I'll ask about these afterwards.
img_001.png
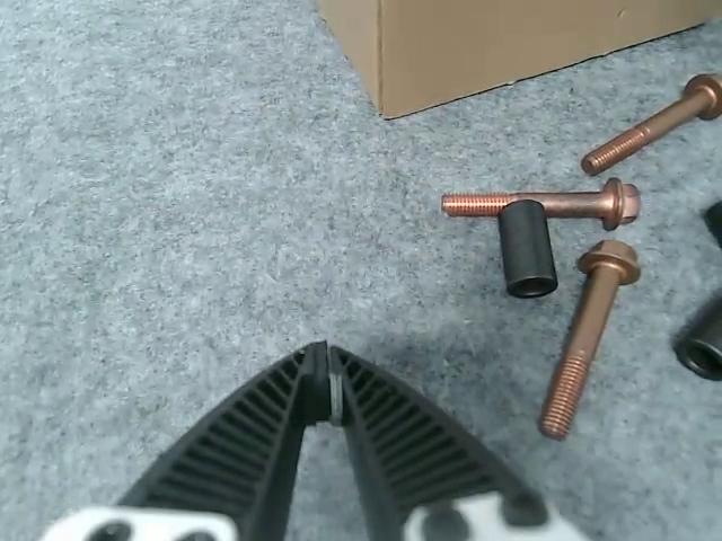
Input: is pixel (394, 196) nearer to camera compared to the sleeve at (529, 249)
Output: No.
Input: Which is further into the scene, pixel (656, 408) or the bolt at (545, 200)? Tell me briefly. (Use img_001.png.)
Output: The bolt at (545, 200) is farther.
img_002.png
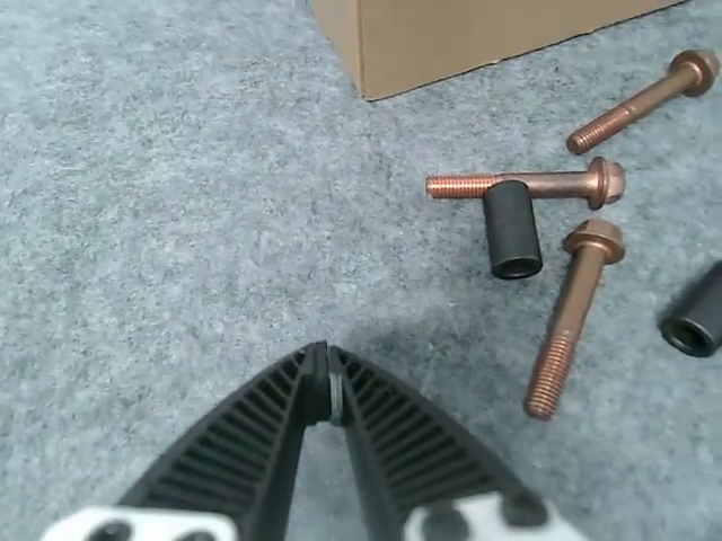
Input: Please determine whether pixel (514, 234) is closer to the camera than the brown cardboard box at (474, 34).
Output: Yes.
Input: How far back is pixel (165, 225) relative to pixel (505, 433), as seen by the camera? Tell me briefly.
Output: Close to 3.6 cm.
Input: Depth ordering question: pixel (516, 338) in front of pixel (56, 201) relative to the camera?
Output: Yes.
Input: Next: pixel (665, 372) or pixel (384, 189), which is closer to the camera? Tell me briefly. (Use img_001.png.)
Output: It's pixel (665, 372).
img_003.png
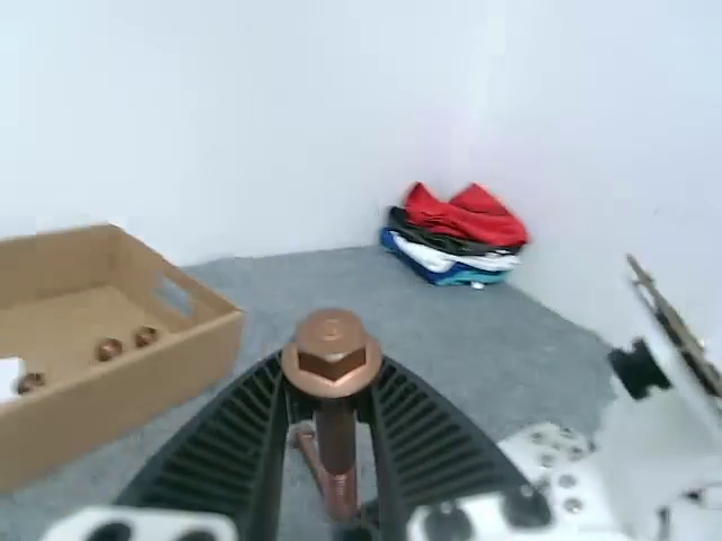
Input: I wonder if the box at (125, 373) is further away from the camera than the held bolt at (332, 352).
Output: Yes.
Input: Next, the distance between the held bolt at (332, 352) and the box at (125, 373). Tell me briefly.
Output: About 26.8 cm, straight-line.
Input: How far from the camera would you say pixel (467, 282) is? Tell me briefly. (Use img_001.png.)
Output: 17.6 cm or so.
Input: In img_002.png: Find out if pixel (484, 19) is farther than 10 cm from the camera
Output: Yes.
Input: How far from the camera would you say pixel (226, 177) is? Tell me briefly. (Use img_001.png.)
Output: The camera is 20.1 cm from pixel (226, 177).
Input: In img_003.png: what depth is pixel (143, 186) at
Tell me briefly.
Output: The camera is 56.9 cm from pixel (143, 186).
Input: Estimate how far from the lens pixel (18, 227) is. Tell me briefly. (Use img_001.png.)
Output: It's roughly 19.4 cm from the lens.
